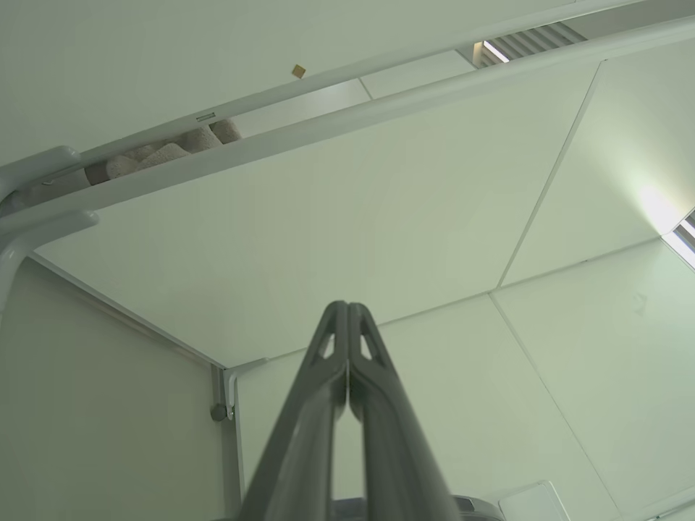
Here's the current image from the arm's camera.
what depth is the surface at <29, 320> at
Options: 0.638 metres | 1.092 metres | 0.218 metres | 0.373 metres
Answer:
0.638 metres
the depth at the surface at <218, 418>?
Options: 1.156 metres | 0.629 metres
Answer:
1.156 metres
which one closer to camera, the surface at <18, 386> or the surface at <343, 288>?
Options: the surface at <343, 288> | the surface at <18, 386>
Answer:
the surface at <18, 386>
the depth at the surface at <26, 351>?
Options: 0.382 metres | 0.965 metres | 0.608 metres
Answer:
0.608 metres
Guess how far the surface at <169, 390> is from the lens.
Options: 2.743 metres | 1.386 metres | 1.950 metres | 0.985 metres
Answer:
0.985 metres
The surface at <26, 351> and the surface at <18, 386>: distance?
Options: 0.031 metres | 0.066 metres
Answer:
0.066 metres
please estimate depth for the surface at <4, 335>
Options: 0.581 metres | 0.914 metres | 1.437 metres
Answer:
0.581 metres
